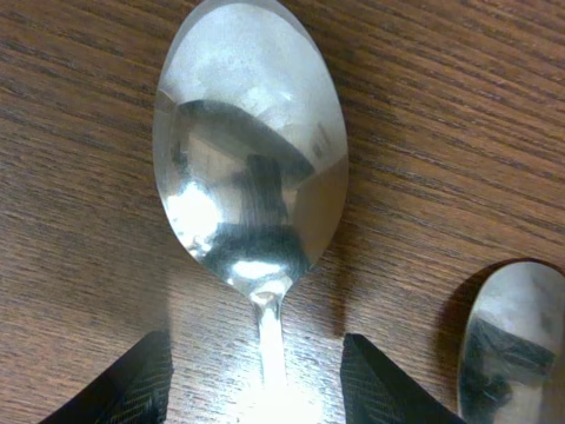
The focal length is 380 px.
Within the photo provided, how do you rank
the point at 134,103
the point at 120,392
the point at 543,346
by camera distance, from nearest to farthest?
the point at 120,392 → the point at 134,103 → the point at 543,346

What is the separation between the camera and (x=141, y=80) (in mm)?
90

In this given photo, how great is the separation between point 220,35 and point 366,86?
39 millimetres

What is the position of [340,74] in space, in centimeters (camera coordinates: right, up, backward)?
(1.4, 3.3, -9.4)

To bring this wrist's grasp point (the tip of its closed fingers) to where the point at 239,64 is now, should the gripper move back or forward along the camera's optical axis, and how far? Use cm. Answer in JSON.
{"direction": "back", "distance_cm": 1.7}

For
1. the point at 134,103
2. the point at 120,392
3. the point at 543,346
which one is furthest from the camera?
the point at 543,346

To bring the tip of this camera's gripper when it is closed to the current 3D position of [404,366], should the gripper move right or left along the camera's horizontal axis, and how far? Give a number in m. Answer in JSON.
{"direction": "right", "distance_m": 0.044}

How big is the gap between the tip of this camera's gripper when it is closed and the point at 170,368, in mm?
22

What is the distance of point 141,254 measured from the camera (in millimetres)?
99

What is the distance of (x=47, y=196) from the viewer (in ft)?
0.303

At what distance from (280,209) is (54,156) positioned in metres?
0.059

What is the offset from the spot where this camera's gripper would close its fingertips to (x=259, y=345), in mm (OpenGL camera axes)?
(1, -3, -12)

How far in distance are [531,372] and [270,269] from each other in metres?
0.088

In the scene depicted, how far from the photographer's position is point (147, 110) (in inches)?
3.61

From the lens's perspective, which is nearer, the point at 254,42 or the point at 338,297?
the point at 254,42

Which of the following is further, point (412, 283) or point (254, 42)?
point (412, 283)

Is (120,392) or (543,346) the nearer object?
(120,392)

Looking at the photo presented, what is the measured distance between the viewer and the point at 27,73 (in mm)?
86

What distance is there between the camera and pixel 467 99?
10.2 centimetres

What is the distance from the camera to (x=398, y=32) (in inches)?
3.76

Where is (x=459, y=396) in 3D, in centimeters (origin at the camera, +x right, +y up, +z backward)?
(5.1, -5.3, -11.5)

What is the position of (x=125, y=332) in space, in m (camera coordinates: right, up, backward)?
(-0.044, -0.033, -0.102)

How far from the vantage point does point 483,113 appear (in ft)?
0.338

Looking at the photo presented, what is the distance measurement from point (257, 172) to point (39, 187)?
0.057 metres

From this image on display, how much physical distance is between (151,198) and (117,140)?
1.7 cm

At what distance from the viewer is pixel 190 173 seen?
79 millimetres

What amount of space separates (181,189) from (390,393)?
0.179 feet
